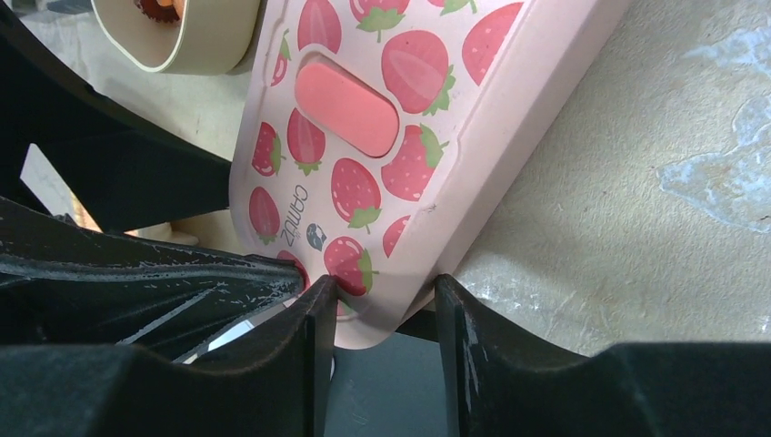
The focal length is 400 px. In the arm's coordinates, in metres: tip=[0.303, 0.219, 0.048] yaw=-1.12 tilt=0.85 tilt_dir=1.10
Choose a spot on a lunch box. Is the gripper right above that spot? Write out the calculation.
Lunch box: at (209, 50)
Where the gripper would land: (387, 293)
Error right in the image ≈ -0.113 m
Error up in the image ≈ 0.104 m
Image right, in the arm's axes = (cos(yaw), sin(yaw)) = (cos(-1.12), sin(-1.12)) = (0.436, -0.900)
Image up, in the arm's axes = (-sin(yaw), cos(yaw)) = (0.900, 0.436)
Move = error right × image right + error up × image up = -0.113 × (0.436, -0.900) + 0.104 × (0.900, 0.436) = (0.044, 0.147) m
Goal = tip + move = (0.303, 0.219) + (0.044, 0.147) = (0.347, 0.366) m
Length of the move = √(0.044² + 0.147²) = 0.153 m
Lined up (within 0.02 m)? 0.153 ≥ 0.02, so no
